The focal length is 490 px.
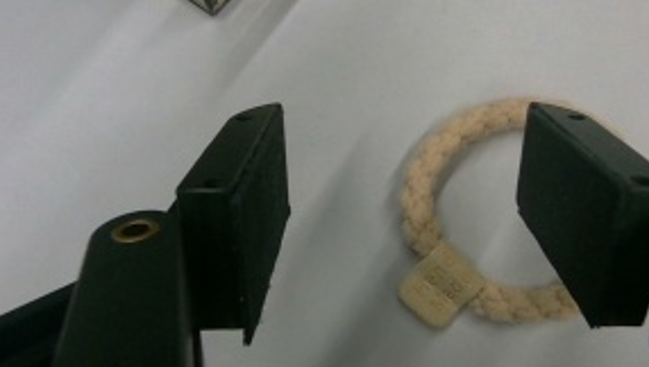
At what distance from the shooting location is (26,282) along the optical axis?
0.13 meters

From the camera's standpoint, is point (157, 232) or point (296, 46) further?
point (296, 46)

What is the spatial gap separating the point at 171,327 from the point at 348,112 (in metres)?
0.08

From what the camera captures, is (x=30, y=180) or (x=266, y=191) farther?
(x=30, y=180)

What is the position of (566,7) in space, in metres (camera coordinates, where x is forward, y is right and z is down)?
(0.128, 0.066, -0.048)

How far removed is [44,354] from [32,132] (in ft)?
0.29

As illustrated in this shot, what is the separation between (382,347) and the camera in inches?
4.67

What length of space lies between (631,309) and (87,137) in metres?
0.13

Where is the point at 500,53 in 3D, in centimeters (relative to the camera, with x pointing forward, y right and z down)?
(12.8, 4.7, -3.5)

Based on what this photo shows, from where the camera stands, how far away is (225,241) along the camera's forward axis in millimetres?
75

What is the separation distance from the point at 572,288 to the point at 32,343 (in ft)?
0.27

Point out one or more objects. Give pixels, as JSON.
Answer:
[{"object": "cream braided rope ring", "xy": [427, 202]}]

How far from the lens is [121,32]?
13.9 cm

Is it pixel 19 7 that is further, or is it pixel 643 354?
pixel 19 7

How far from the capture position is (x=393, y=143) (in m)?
0.13

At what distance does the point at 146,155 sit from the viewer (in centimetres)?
13.3

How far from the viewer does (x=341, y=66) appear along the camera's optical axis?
0.431ft

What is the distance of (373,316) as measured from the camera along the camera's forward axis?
0.394 feet
